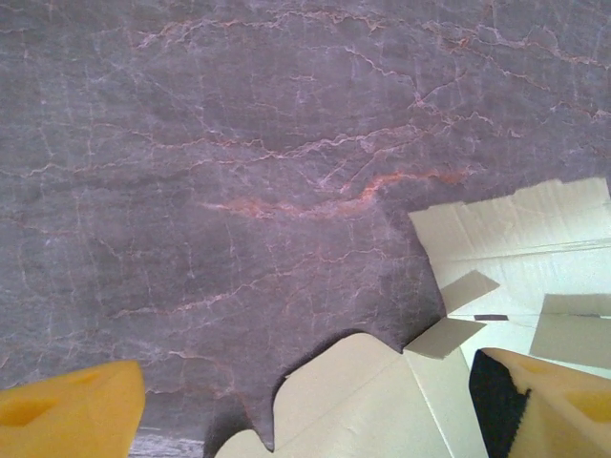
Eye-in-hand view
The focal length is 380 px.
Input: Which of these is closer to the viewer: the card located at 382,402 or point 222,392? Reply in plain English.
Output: Point 222,392, by the look of it.
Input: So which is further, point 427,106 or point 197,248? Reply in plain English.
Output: Point 427,106.
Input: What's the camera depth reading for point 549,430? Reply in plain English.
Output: It's about 6.3 centimeters away.
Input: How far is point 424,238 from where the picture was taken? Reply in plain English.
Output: Point 424,238 sits about 24.6 centimeters away.
